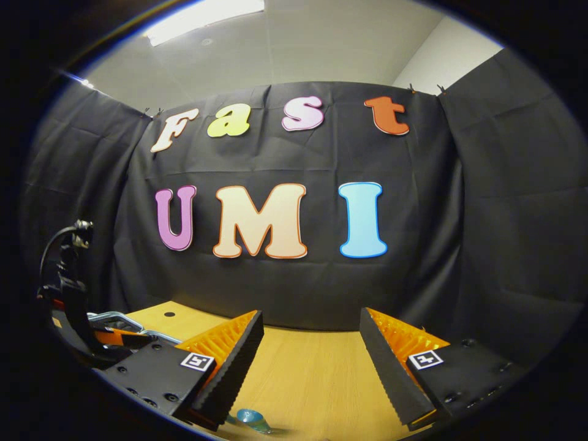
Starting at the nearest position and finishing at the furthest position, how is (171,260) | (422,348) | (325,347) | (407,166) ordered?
(422,348), (325,347), (407,166), (171,260)

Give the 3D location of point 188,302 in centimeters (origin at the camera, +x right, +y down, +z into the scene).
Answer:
(-52.2, 43.5, 77.2)

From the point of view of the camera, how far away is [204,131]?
860mm

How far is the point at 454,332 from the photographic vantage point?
509 mm

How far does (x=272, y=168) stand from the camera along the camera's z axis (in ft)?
2.547

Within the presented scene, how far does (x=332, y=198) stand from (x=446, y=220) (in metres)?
0.491

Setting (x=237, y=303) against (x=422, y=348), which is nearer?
(x=422, y=348)

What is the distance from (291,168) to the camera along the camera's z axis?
76.7 centimetres

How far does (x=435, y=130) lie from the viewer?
0.661 meters

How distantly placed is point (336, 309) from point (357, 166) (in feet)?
2.121

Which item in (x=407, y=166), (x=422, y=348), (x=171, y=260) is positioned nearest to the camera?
(x=422, y=348)

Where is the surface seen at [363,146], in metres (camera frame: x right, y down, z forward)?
(0.284, -0.359, 0.736)

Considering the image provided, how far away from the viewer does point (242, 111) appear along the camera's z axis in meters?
0.853

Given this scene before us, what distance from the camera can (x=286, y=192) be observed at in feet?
2.451

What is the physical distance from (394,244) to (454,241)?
0.294 m

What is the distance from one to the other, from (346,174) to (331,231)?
0.264m

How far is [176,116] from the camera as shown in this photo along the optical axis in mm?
926

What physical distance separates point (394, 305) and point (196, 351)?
78.9 cm

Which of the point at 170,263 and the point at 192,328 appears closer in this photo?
the point at 192,328

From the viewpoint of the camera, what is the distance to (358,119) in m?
0.753

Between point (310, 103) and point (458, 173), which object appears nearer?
point (458, 173)

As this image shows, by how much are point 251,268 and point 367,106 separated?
3.226 feet

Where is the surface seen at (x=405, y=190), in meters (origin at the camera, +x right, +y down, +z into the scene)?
(0.434, -0.137, 0.673)
